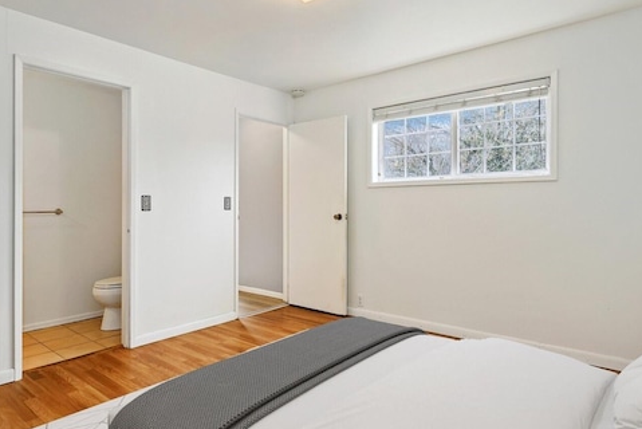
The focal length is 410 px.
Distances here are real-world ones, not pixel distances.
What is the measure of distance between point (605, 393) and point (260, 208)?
4.29 m

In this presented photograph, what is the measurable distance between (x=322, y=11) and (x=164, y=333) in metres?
2.83

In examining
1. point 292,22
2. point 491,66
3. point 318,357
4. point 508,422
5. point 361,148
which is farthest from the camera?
point 361,148

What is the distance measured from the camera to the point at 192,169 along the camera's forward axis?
368cm

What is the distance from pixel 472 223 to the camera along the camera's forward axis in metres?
3.53

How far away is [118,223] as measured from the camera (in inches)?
169

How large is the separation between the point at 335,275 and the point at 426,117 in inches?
70.4

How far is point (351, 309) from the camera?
430cm

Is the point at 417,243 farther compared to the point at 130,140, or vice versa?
the point at 417,243

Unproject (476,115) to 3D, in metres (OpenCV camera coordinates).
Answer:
(1.32, -0.85, 3.59)

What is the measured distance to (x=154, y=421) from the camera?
1207 mm

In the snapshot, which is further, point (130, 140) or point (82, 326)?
point (82, 326)

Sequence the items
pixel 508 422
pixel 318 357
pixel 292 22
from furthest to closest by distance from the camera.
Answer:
pixel 292 22 > pixel 318 357 > pixel 508 422

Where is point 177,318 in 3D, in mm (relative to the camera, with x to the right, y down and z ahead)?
(-1276, 917, 3588)

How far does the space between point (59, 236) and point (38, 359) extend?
1309mm

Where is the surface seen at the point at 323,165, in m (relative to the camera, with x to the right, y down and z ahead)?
(0.02, -0.52, 4.34)

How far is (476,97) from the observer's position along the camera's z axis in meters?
3.51

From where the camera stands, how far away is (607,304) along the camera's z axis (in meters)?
2.99

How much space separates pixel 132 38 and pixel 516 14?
2780 millimetres

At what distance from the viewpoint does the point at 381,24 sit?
9.55 feet

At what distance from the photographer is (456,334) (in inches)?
143

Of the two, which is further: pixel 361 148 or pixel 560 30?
pixel 361 148

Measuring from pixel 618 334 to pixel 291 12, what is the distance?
310cm
